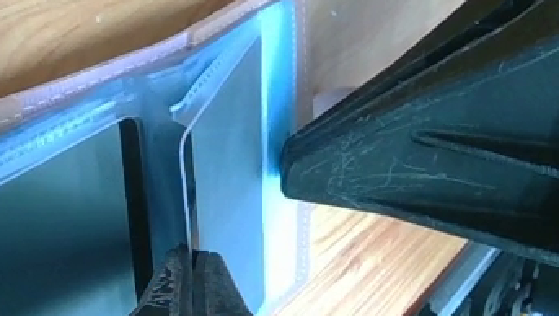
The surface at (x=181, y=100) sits 6 in from the camera.
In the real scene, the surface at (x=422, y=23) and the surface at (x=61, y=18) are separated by 7 in, point to point.
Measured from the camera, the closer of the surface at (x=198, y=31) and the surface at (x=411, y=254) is the surface at (x=198, y=31).
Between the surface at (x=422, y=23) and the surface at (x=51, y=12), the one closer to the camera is the surface at (x=51, y=12).
